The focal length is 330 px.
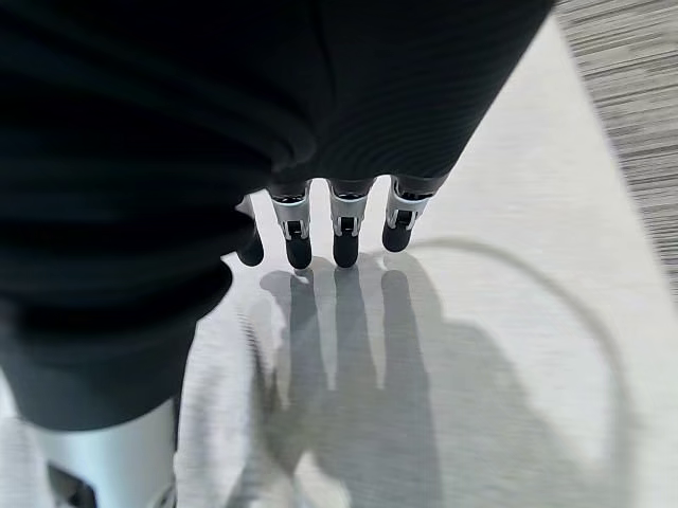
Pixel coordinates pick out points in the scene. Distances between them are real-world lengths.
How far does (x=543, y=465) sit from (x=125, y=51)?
5.86 inches

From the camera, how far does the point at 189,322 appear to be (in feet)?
0.200

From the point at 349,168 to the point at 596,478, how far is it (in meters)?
0.124

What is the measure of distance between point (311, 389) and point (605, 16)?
0.273 meters

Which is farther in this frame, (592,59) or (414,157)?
(592,59)

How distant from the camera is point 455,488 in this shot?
4.37 inches

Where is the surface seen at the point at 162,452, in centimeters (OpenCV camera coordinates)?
(-3.5, 4.0, 7.4)

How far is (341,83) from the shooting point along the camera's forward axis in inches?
2.40

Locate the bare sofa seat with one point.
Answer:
[529, 316]

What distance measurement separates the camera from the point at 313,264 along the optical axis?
17.2 centimetres

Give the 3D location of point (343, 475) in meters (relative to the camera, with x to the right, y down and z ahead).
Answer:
(0.007, 0.072, 0.117)

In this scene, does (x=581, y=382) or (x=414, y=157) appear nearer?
(x=414, y=157)

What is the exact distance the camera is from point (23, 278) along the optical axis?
4.7cm

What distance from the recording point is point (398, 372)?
135 mm

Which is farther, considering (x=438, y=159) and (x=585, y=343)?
(x=585, y=343)

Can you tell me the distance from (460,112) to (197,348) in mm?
144

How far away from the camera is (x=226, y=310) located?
17.1 cm

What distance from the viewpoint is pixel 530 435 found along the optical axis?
0.375 ft
